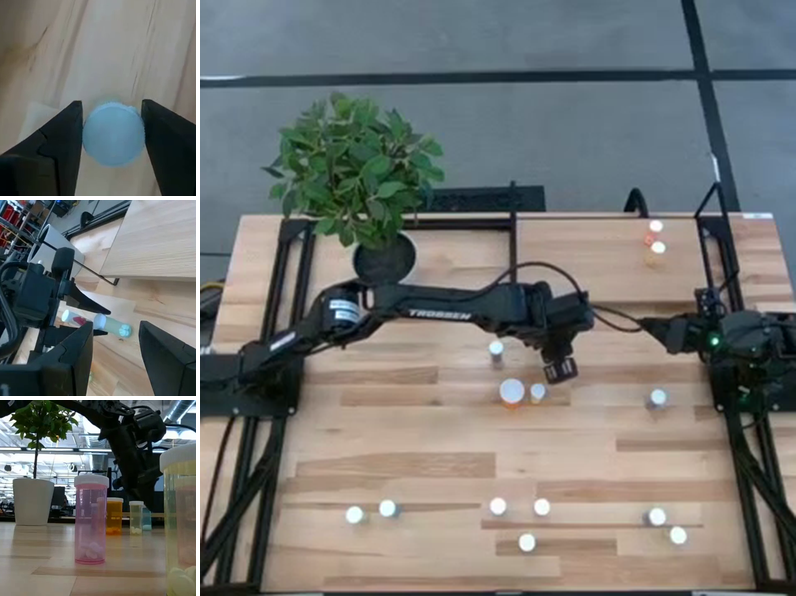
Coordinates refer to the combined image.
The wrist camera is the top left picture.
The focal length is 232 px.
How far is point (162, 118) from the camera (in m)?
0.083
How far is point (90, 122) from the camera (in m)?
0.094
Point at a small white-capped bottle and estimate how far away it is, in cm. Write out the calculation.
Position in the image: (111, 136)
Edges: (113, 101), (113, 167)
Size in the image = 167 − 101 = 66 px
True size ≈ 2.6 cm
Distance = focal length × true size / size in the image = 232 × 2.6 / 66 = 9.1 cm
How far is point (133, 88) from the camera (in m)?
0.155
